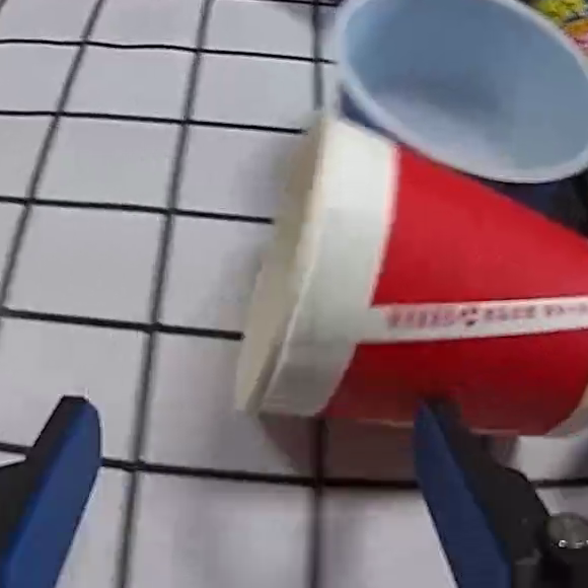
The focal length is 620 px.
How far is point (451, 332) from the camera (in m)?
0.112
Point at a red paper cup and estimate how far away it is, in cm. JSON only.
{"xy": [406, 284], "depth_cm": 10.9}
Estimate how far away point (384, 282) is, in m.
0.109
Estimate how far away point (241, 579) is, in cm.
13.8
